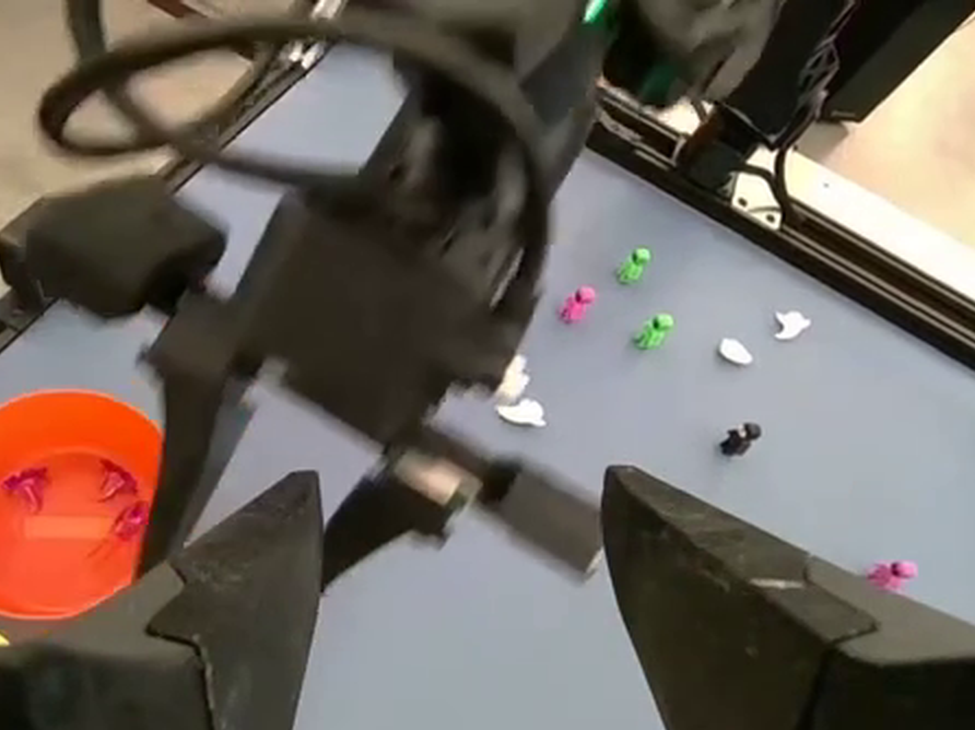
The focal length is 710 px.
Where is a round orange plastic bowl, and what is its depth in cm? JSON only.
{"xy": [31, 549], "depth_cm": 36.8}
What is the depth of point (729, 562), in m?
0.074
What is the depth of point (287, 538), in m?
0.083
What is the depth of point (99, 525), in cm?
38.2
